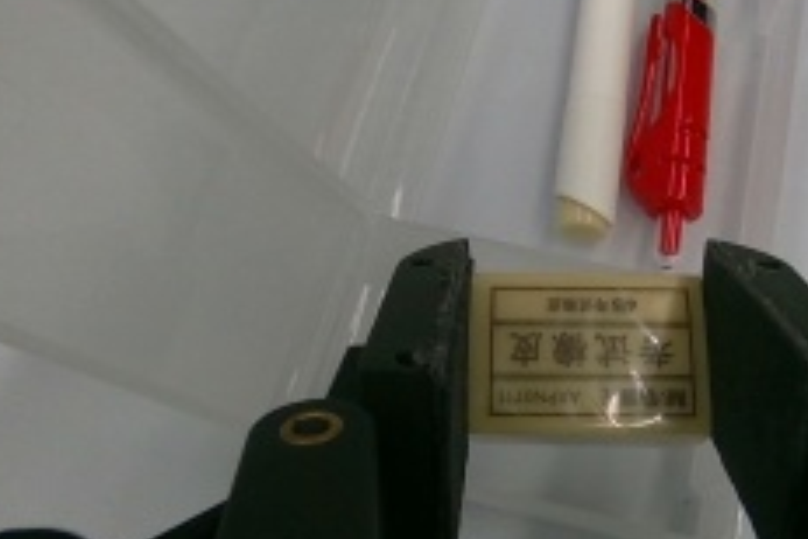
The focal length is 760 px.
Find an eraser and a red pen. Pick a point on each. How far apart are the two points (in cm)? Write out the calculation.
Eraser: at (589, 369), depth ~ 9.6 cm
Red pen: at (676, 96), depth ~ 16.0 cm
Offset in the image plane ~ 5.3 cm
Depth offset = 16.0 - 9.6 = 6.4 cm
Straight-line distance = sqrt(offset in the image plane**2 + depth offset**2) = sqrt(5.3**2 + 6.4**2) = 8.3 cm
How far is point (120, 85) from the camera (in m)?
0.100
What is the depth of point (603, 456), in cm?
14.2
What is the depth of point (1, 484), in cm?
14.2
